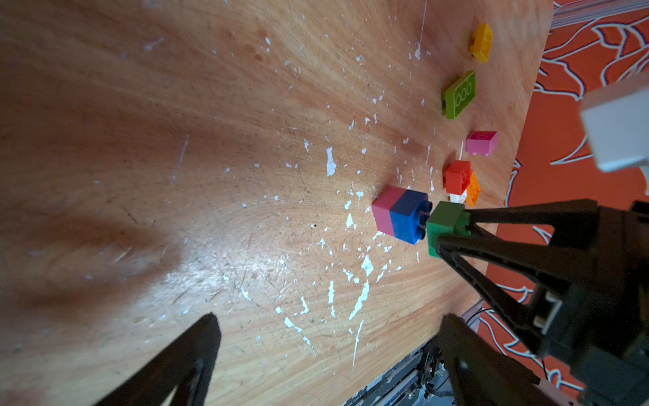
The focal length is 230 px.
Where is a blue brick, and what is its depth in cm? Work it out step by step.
Position in the image: (408, 219)
Opposite edges: (403, 240), (415, 191)
Span in the image = sqrt((415 - 403)^2 + (240 - 191)^2) = 50 px
Real span: about 4.2 cm
Depth = focal length * real span / span in the image = 230 * 4.2 / 50 = 19.3 cm
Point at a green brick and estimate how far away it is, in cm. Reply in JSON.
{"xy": [446, 225], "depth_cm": 17.0}
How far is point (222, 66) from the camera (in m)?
0.109
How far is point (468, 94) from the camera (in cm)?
28.0
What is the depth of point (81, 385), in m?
0.097
